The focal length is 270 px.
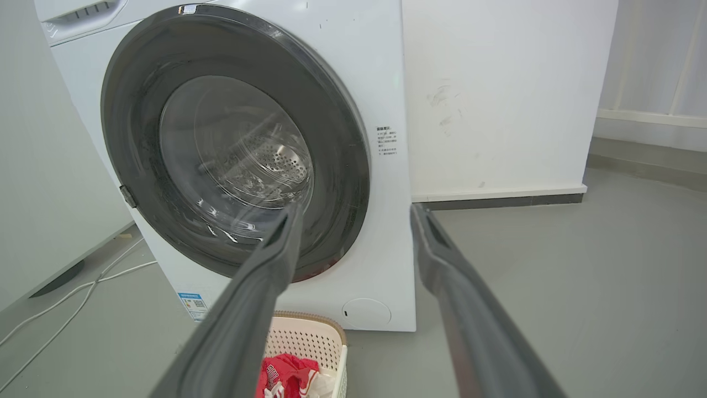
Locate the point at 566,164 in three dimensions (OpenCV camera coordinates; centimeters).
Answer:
(79.9, -12.1, 98.2)

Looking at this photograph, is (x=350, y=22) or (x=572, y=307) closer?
(x=350, y=22)

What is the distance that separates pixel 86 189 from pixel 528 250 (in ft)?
5.613

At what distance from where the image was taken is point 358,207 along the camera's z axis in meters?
0.433

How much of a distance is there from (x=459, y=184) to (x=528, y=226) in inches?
11.13

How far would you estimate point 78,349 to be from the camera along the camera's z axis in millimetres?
763

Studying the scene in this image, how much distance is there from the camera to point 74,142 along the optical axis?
106.2 centimetres

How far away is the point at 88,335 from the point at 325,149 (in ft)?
3.307

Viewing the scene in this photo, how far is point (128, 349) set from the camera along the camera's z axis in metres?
0.743

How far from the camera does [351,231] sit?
1.496 feet

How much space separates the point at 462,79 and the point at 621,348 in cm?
83.7

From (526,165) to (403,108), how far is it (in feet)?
2.717

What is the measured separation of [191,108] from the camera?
480 mm

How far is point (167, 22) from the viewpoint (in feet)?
1.173

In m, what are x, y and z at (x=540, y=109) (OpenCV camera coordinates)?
(0.651, -0.300, 0.913)

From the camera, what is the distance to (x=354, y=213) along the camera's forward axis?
0.439m

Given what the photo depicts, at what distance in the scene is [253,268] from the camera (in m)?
0.080

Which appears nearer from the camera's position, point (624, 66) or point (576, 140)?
point (576, 140)

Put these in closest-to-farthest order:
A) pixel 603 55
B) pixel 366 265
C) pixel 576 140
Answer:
pixel 366 265, pixel 603 55, pixel 576 140

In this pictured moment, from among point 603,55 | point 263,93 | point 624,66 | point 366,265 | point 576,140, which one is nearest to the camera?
point 263,93

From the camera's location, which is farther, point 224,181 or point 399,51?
point 224,181

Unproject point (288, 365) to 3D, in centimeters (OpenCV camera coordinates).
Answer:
(-13.9, 37.5, 60.0)

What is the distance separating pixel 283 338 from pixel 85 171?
115.4 centimetres
